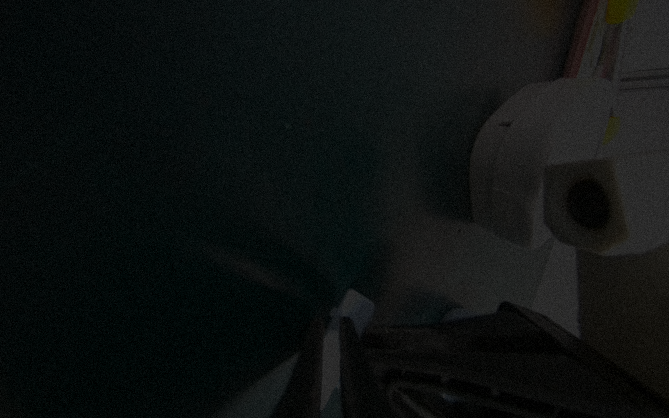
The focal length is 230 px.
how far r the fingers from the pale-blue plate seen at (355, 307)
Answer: Approximately 0.6 inches.
